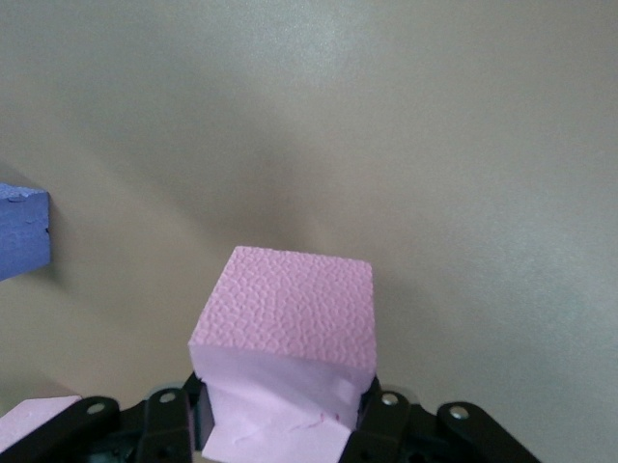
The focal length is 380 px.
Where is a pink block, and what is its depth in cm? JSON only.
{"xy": [282, 344], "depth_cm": 11.8}
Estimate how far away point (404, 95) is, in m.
0.229
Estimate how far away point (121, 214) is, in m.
0.282
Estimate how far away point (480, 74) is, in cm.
21.9
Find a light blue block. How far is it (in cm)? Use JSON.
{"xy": [24, 206], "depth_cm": 27.1}
